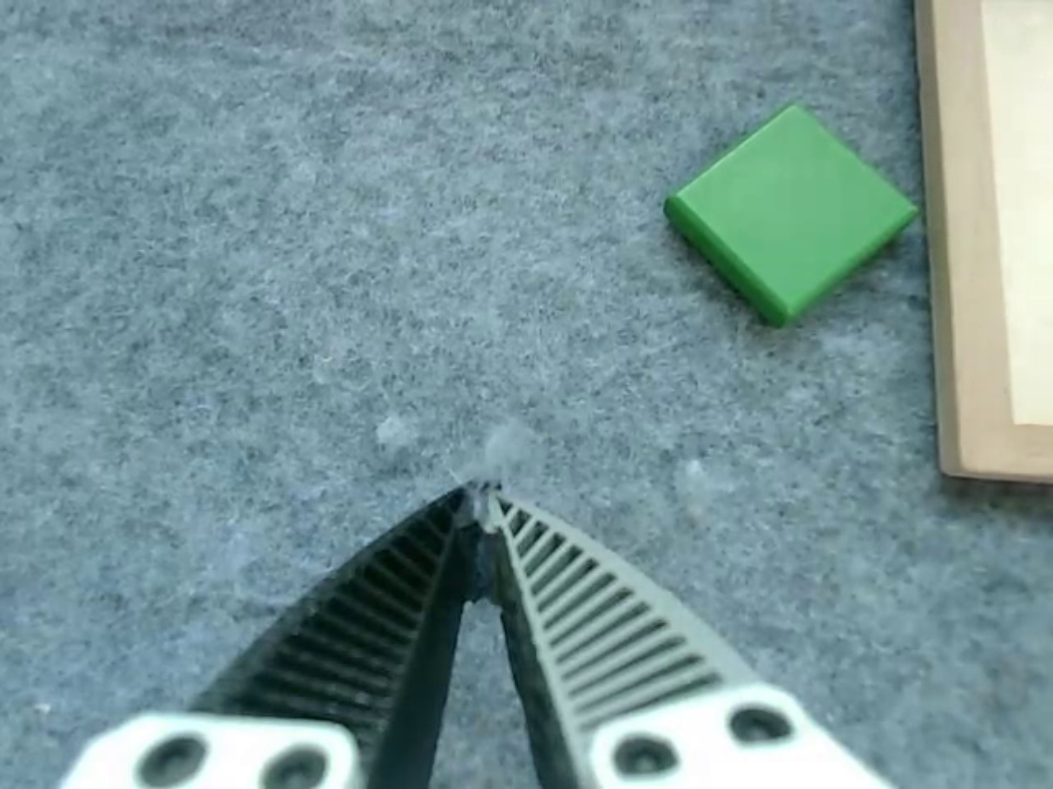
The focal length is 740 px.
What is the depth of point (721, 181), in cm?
15.0
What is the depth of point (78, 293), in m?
0.169
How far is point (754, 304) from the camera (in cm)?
14.8
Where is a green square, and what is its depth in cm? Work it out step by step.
Position in the image: (787, 214)
Edge pixels: (721, 271), (851, 153)
Apparent size = sqrt((851 - 721)^2 + (271 - 153)^2) = 176 px
Real size ≈ 3.5 cm
Distance from the camera = focal length * real size / apparent size = 740 * 3.5 / 176 = 14.7 cm
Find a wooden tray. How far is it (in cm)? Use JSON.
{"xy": [984, 50], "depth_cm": 15.2}
